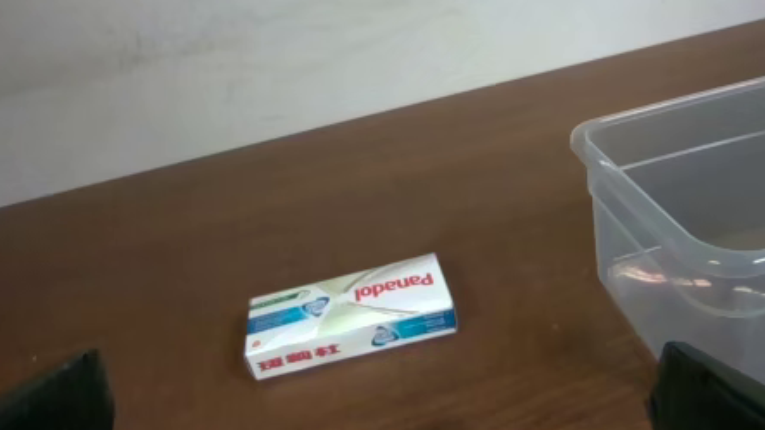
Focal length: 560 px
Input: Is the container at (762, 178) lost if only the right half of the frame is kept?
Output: no
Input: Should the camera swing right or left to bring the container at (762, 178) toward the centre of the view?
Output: right
